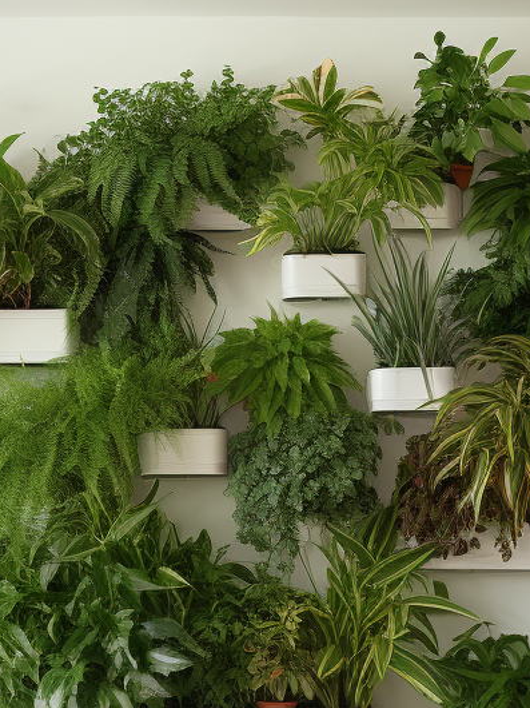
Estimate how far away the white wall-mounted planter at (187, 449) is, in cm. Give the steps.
Endpoints: (138, 452), (227, 450)
Actual size: about 25.6 cm
Apparent size = sqrt((227 - 138)^2 + (452 - 450)^2) = 89 px
Focal length: about 1100 px
Depth = focal length * actual size / apparent size = 1100 * 25.6 / 89 = 316.4 cm
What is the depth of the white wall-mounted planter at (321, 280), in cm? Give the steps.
Endpoints: (281, 277), (365, 274)
Actual size: about 24.4 cm
Apparent size = sqrt((365 - 281)^2 + (277 - 274)^2) = 84 px
Depth = focal length * actual size / apparent size = 1100 * 24.4 / 84 = 319.5 cm
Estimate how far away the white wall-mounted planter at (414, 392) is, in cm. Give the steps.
Endpoints: (366, 390), (454, 387)
Actual size: about 25.0 cm
Apparent size = sqrt((454 - 366)^2 + (390 - 387)^2) = 88 px
Depth = focal length * actual size / apparent size = 1100 * 25.0 / 88 = 312.5 cm
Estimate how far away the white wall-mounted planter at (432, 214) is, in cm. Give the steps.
Endpoints: (388, 211), (462, 210)
Actual size: about 21.7 cm
Apparent size = sqrt((462 - 388)^2 + (211 - 210)^2) = 74 px
Depth = focal length * actual size / apparent size = 1100 * 21.7 / 74 = 322.6 cm
